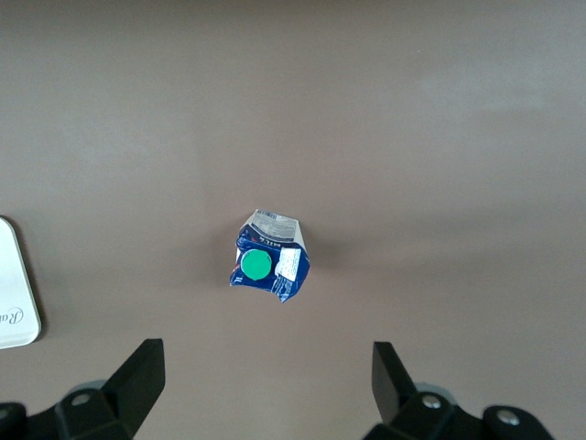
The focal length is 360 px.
How far forward must the end effector still travel before its fingertips draw even with the green cap (mm)? Roughly is fine. Don't use digits.
=> two hundred twenty-four millimetres
Is the blue milk carton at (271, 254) less than 100 millimetres away from the gripper tips or not?
=> no
need to line the fingers up with the green cap, which way, left or right?
=> left
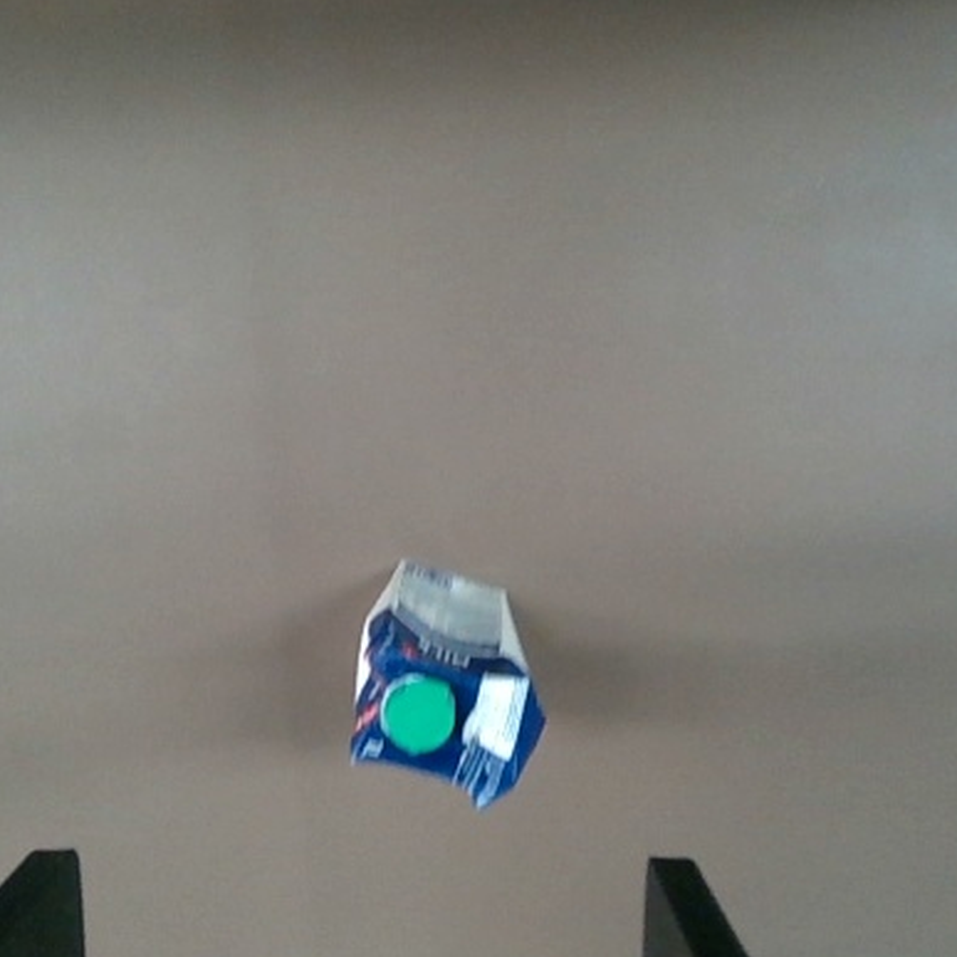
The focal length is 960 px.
How far forward must the end effector still travel before its fingertips draw even with the green cap (mm)? Roughly is fine. Don't use digits.
=> two hundred sixty-four millimetres
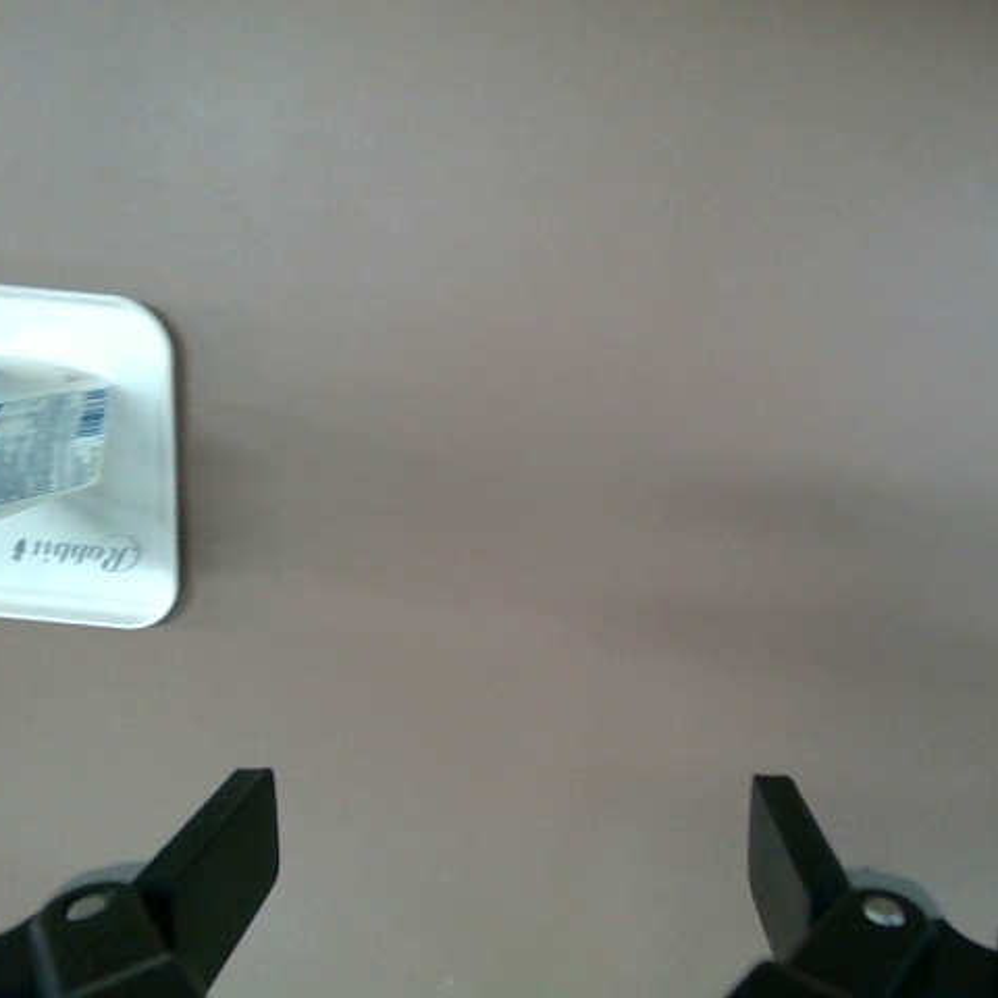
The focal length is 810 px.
How far forward must the end effector still travel before its fingertips draw even with the blue milk carton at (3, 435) (mm)? Roughly is fine. Don't use digits.
=> two hundred seventy-nine millimetres
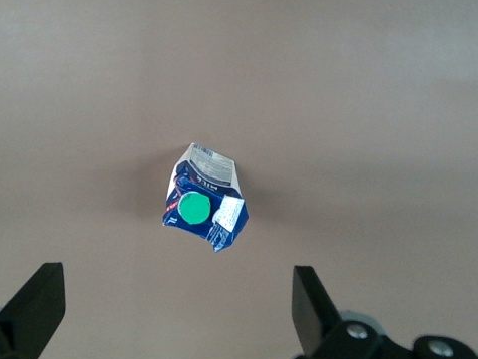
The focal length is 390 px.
How far forward must the end effector still travel before its fingertips draw even with the green cap (mm)? Roughly is fine. Don't use digits.
=> two hundred thirty-five millimetres
